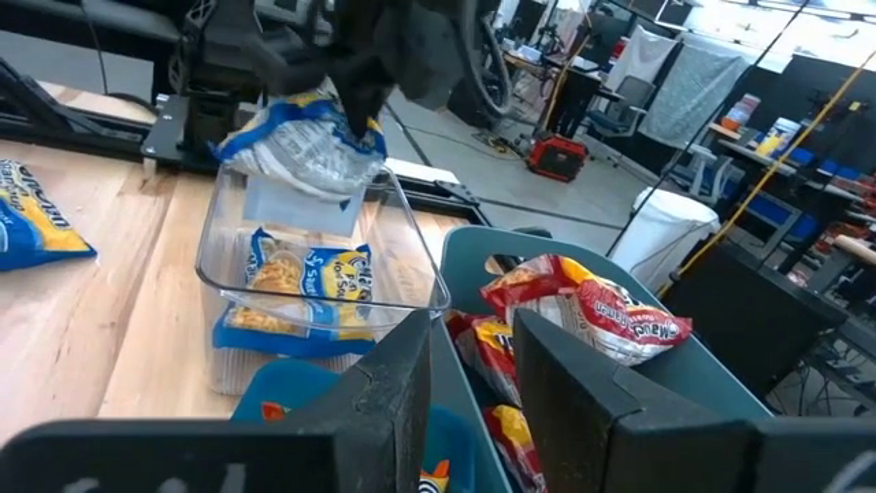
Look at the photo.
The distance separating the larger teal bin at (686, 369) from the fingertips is 0.294 m.
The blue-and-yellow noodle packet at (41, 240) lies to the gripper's left.
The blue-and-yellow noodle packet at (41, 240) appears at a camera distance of 0.319 m.
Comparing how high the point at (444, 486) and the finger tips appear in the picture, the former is lower.
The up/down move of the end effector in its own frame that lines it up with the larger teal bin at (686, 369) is 0.146 m down.
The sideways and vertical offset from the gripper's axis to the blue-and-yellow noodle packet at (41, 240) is 0.298 m to the left and 0.051 m down.
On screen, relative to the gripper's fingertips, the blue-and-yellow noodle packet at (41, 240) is higher.
